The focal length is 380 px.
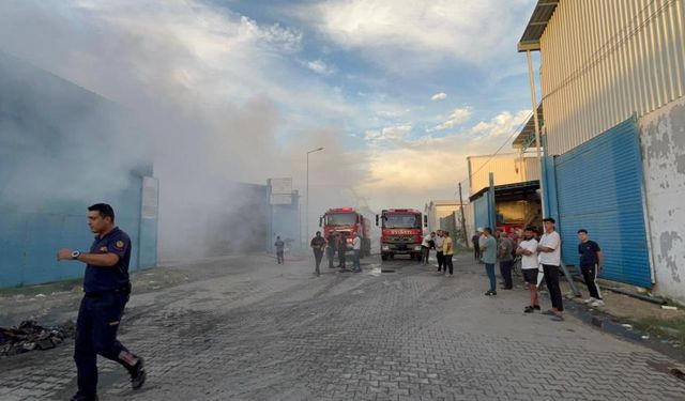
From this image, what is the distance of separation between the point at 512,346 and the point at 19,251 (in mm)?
10492

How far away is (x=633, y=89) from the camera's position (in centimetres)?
732

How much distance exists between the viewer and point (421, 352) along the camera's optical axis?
160 inches

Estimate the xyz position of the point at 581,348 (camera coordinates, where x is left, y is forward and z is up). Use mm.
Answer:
(-2653, 4250, -1638)

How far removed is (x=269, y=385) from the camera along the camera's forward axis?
10.5ft

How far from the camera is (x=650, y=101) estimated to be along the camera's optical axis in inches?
268

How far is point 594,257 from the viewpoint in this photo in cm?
667

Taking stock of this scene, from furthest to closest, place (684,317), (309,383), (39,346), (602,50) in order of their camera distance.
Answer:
1. (602,50)
2. (684,317)
3. (39,346)
4. (309,383)

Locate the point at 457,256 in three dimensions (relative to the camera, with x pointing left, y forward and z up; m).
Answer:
(-6.08, 20.23, -2.94)

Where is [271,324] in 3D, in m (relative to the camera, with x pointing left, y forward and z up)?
(1.01, 5.46, -1.77)

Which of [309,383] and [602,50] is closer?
[309,383]

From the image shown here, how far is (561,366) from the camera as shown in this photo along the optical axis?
363cm

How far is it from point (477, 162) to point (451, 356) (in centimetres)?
2550

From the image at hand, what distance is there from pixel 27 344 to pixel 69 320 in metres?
1.42

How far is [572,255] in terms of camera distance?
33.5 feet

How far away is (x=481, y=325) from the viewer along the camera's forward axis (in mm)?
5266

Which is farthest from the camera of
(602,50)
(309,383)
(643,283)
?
(602,50)

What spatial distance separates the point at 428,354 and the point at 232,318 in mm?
3260

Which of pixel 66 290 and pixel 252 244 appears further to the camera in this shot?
pixel 252 244

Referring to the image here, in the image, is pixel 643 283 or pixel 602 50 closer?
pixel 643 283

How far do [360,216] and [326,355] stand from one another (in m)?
13.5

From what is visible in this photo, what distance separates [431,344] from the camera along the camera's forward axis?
14.3 ft

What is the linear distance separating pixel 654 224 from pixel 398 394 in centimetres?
632
